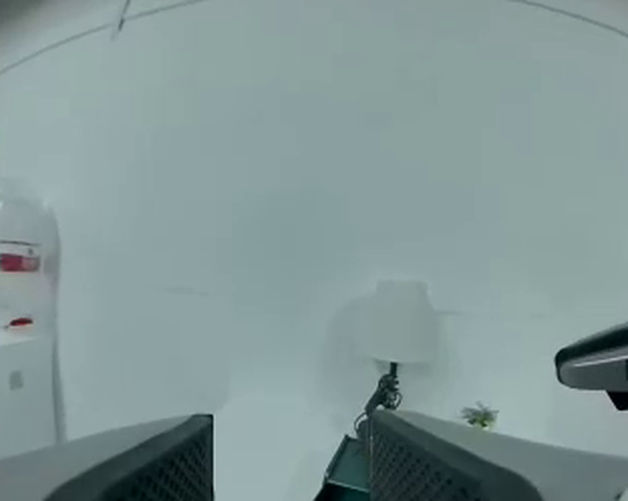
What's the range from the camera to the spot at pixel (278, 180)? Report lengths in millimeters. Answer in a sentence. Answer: The z-distance from the camera to the spot at pixel (278, 180) is 862 mm.
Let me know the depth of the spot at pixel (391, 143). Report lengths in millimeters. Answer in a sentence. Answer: The camera is separated from the spot at pixel (391, 143) by 837 mm.
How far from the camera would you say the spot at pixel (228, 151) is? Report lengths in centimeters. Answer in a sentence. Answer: The depth of the spot at pixel (228, 151) is 89.4 cm.
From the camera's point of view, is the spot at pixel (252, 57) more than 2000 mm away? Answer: nope
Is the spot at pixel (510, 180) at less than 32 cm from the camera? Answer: nope
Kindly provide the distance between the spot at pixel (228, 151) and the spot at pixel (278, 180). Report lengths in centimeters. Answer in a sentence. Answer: A string stretched from the spot at pixel (228, 151) to the spot at pixel (278, 180) would measure 19.3 cm.
